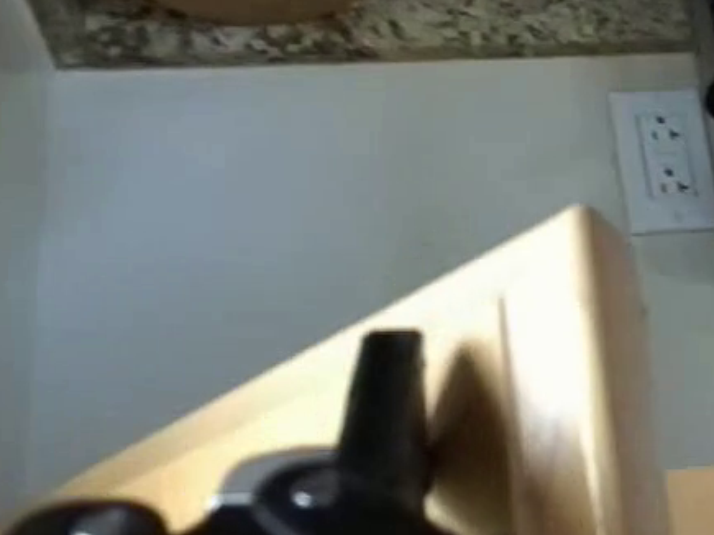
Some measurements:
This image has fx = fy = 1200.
depth to the spot at (18,27) ... 800mm
the spot at (560,191) or the spot at (386,420) farther away ... the spot at (560,191)
the spot at (465,35) camera depth ... 890mm
the spot at (155,383) distance from viewpoint ... 805mm
depth offset the spot at (404,40) relative to the spot at (265,504) ... 772mm
measured distance the spot at (404,40) to the spot at (465,35) ... 45mm
